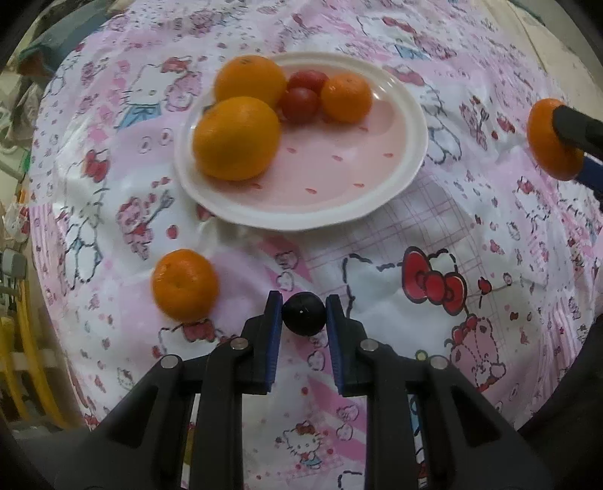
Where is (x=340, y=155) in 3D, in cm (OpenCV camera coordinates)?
(2.8, -6.6, 16.7)

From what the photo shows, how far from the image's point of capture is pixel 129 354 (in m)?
0.115

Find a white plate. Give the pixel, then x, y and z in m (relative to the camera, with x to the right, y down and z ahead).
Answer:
(411, 158), at (0.073, -0.056, 0.138)

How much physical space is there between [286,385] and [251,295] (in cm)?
6.2

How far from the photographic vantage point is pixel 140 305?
0.129m

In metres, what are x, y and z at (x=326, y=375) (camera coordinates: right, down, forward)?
(0.015, 0.083, 0.127)

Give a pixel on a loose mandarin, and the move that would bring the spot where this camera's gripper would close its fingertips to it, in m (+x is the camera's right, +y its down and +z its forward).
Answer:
(185, 285), offset (-0.063, -0.012, -0.018)

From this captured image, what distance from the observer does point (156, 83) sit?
0.181m

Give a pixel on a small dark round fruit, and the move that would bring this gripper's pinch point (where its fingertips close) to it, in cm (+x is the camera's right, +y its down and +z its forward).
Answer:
(303,314), offset (0.1, 0.1, -1.9)

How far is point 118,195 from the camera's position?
0.469ft

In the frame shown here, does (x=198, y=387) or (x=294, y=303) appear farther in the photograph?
(x=294, y=303)

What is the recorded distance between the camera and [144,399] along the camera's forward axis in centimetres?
4.6

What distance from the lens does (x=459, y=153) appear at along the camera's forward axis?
160mm

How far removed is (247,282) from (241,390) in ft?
0.275

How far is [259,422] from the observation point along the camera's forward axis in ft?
0.374

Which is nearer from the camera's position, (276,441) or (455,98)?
(276,441)

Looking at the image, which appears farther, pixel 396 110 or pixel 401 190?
pixel 396 110

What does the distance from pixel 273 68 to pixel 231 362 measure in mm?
194

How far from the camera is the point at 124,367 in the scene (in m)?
0.112

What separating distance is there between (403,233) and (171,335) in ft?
0.555
